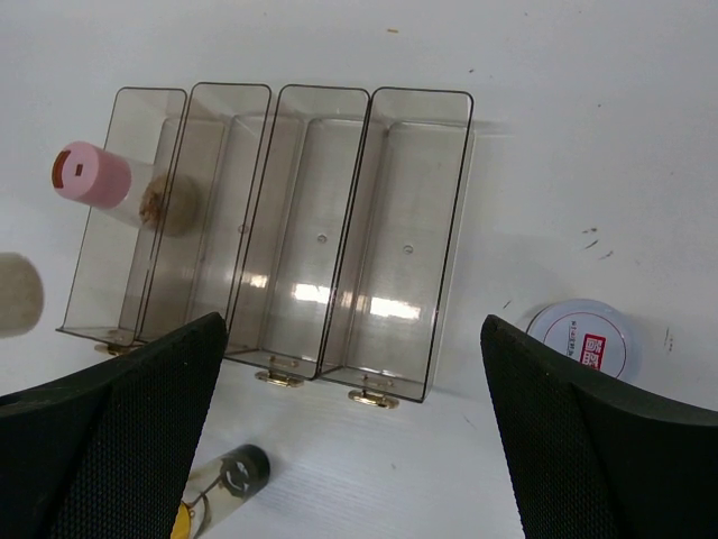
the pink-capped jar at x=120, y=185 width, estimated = 5 centimetres
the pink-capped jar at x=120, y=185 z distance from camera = 35 centimetres
